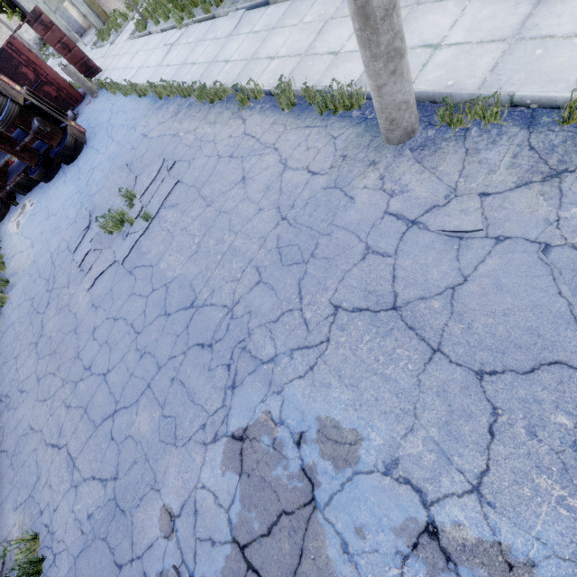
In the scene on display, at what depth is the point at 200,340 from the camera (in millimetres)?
4508

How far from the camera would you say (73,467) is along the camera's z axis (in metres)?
4.81

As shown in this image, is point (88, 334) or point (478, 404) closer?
point (478, 404)

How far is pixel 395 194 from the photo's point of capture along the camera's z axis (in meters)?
3.80

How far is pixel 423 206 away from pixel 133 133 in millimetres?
9936

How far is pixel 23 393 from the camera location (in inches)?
258

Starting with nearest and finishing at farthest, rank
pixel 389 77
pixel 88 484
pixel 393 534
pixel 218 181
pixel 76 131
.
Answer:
pixel 393 534
pixel 389 77
pixel 88 484
pixel 218 181
pixel 76 131

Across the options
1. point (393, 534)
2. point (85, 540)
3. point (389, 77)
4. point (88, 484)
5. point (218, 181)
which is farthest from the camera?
point (218, 181)

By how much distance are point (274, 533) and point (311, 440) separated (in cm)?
96

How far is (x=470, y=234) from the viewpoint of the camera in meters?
3.15

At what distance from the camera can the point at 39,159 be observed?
12227 mm

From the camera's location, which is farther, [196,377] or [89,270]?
[89,270]

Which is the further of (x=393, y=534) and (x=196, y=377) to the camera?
(x=196, y=377)

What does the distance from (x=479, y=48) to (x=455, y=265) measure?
338 cm

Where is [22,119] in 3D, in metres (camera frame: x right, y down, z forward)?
(-9.57, -6.07, 10.37)

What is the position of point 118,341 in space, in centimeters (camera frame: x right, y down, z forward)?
(-327, 101, 555)

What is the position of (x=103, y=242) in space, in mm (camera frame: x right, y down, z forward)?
(-4784, -1199, 7449)

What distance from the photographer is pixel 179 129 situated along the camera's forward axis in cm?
791

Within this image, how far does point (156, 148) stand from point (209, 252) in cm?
503

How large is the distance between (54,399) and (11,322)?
4.51 meters

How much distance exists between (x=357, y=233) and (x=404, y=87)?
1.77 meters

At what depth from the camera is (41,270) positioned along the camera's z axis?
8.88 m

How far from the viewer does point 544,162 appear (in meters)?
3.06
